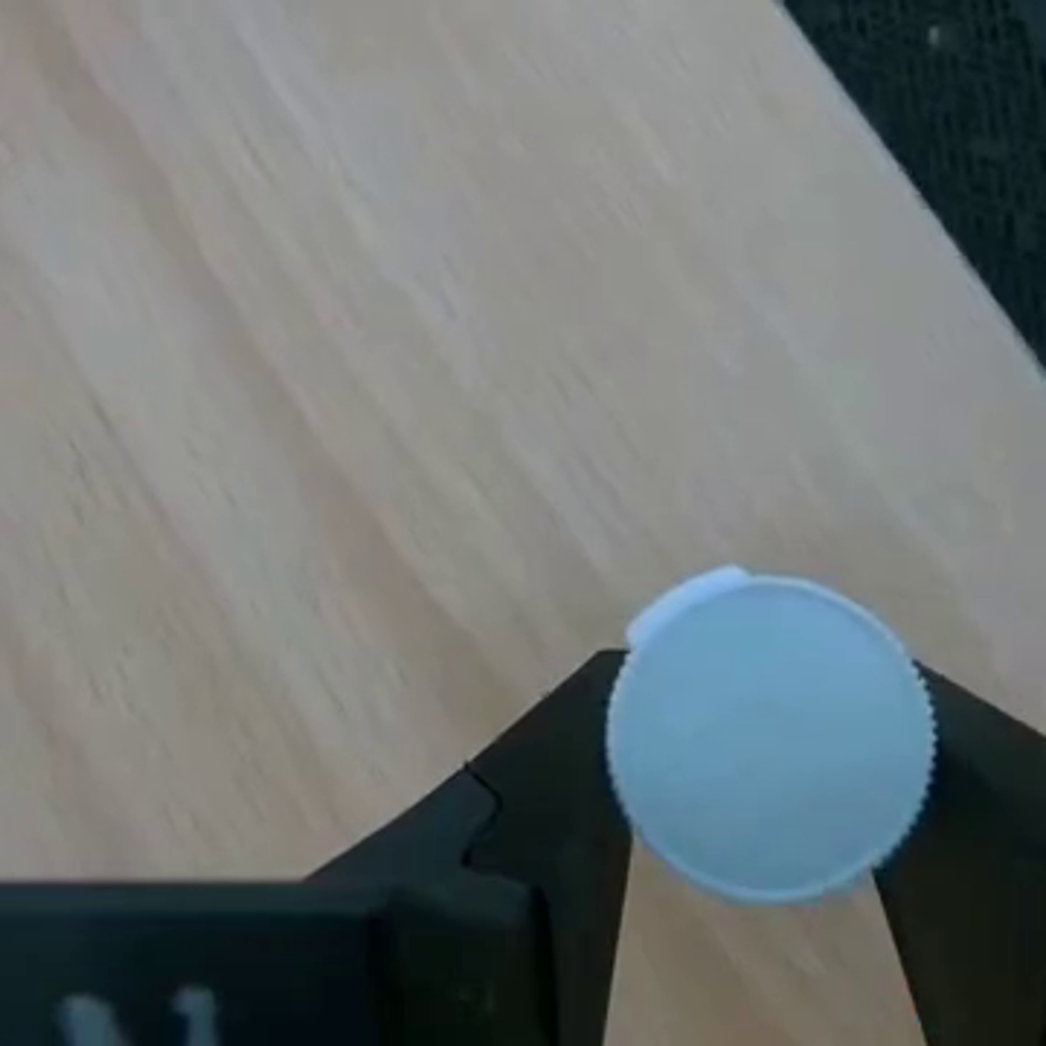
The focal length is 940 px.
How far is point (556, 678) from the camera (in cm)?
13.8
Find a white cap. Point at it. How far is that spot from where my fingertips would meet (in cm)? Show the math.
Where the fingertips would meet: pixel (747, 687), depth ≈ 10.9 cm
White cap: pixel (765, 736), depth ≈ 7.6 cm
Ahead = object depth − fingertip depth = 7.6 − 10.9 = -3.3 cm
Right of the fingertips ≈ -0.2 cm
Down from the fingertips ≈ -0.2 cm
Straight-line distance = √(ahead² + right² + down²) = √((-3.3)² + (-0.2)² + (-0.2)²) = 3.3 cm
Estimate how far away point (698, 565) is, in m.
0.138
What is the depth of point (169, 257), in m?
0.147
